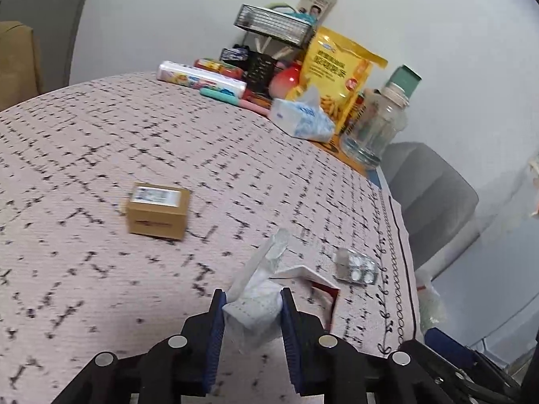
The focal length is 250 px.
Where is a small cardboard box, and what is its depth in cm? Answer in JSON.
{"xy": [158, 212], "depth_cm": 16.2}
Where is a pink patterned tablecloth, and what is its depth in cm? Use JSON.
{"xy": [71, 145], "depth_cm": 21.0}
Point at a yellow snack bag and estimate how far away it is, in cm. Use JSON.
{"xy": [338, 74], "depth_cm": 53.1}
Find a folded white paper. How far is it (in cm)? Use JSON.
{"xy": [308, 275], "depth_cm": 20.5}
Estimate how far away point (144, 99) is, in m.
0.353
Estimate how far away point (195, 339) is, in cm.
7.8
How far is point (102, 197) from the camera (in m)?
0.185
